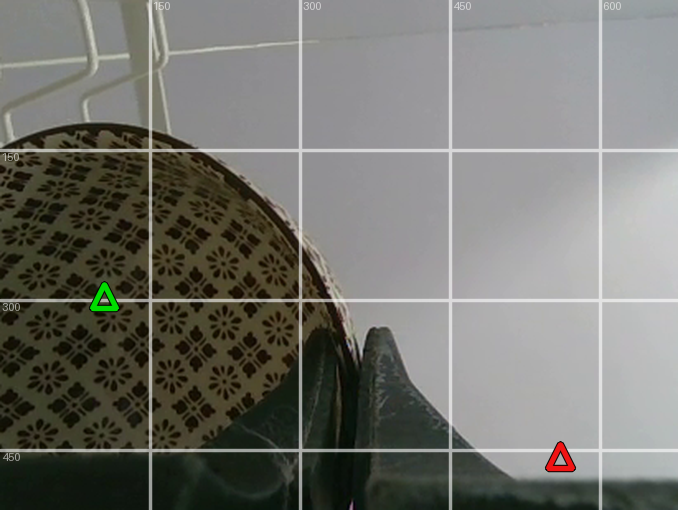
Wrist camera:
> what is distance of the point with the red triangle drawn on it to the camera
23.9 inches
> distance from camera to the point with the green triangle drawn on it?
7.1 inches
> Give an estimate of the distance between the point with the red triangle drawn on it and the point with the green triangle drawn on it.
21.2 inches
